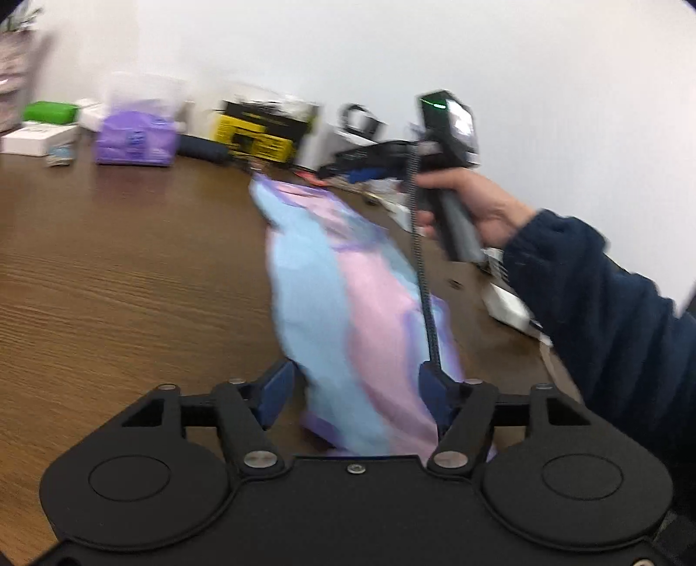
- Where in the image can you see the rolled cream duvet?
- I can't see the rolled cream duvet here.
